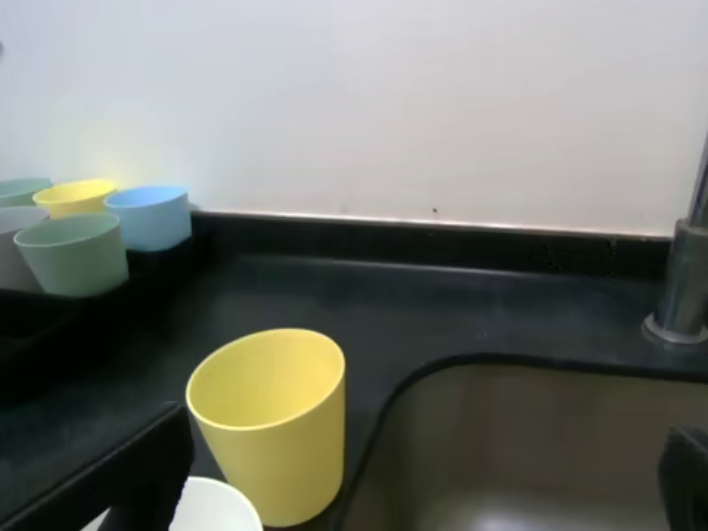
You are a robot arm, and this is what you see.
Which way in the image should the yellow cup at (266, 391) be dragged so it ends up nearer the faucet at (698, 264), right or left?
right
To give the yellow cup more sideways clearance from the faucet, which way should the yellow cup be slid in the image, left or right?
left
